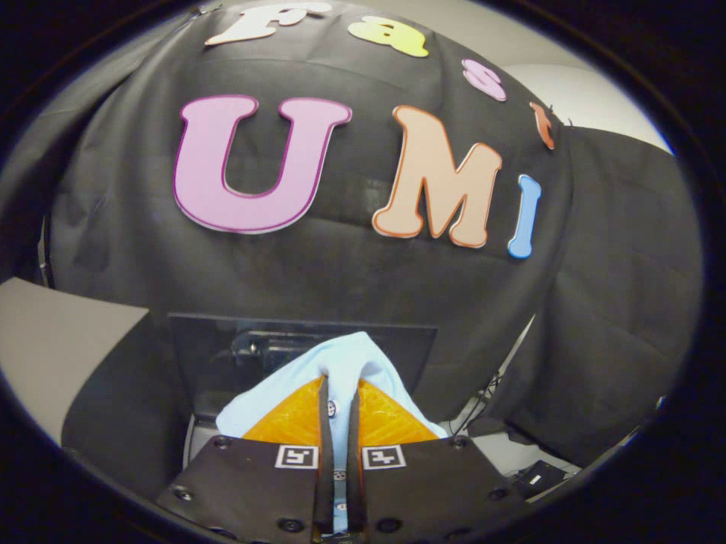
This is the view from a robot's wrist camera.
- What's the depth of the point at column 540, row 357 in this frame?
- About 30.3 inches
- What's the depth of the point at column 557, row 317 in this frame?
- About 28.7 inches
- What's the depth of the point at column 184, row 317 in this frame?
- About 8.4 inches
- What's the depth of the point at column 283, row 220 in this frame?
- About 15.6 inches
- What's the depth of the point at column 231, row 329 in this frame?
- About 9.4 inches
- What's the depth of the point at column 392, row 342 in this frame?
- About 12.4 inches
